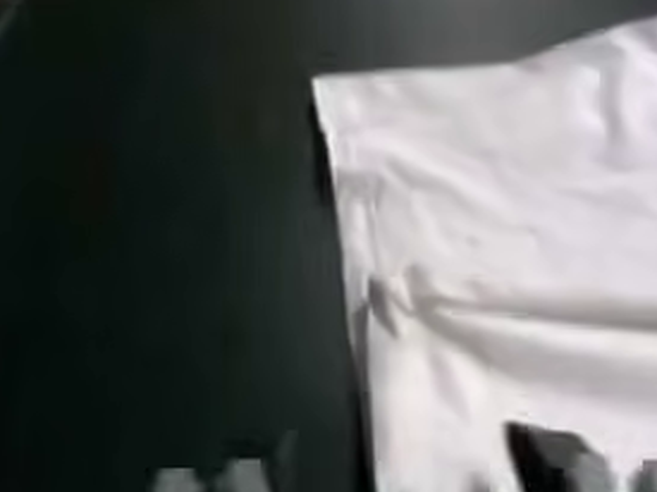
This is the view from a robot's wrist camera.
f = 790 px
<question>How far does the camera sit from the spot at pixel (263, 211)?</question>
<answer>385 millimetres</answer>
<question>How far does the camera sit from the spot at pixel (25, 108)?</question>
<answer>484 millimetres</answer>
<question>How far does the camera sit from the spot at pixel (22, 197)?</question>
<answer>412 millimetres</answer>
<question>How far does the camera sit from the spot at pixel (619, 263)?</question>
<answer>324 millimetres</answer>
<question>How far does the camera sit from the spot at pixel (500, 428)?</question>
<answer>274 millimetres</answer>
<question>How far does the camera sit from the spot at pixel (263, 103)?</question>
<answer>465 millimetres</answer>
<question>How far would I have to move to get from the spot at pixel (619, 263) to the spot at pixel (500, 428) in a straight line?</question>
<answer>98 millimetres</answer>
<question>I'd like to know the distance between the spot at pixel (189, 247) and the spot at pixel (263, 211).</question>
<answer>40 millimetres</answer>
